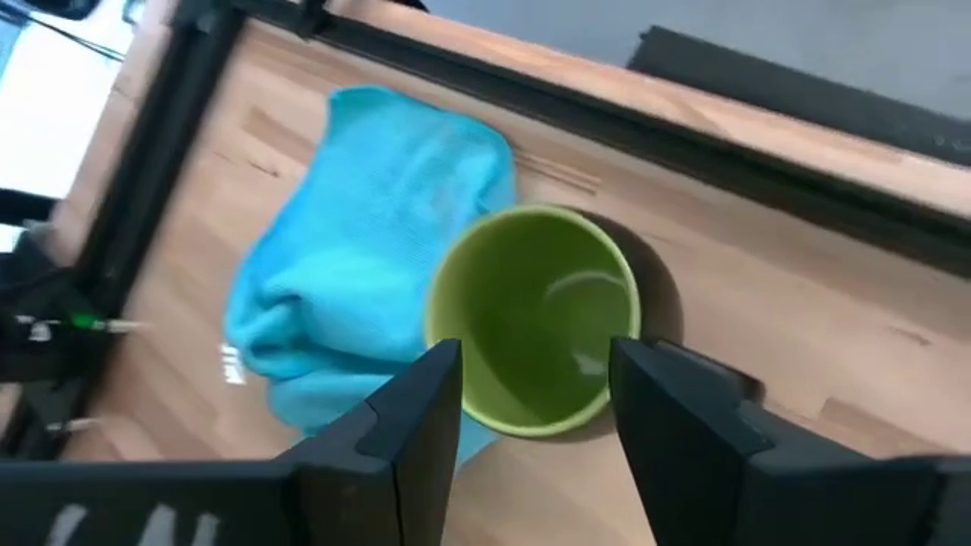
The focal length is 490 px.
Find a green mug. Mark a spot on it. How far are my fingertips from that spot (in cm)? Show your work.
Where the fingertips would meet: pixel (543, 358), depth ≈ 10.9 cm
Green mug: pixel (534, 317), depth ≈ 26.0 cm
Forward = object depth - fingertip depth = 26.0 - 10.9 = 15.1 cm
Right of the fingertips ≈ 1.0 cm
Down from the fingertips ≈ 0.5 cm
Straight-line distance = sqrt(forward^2 + right^2 + down^2) = sqrt(15.1^2 + 1.0^2 + 0.5^2) = 15.1 cm
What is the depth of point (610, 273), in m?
0.257
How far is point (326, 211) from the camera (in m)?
0.362
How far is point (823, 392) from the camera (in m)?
0.231
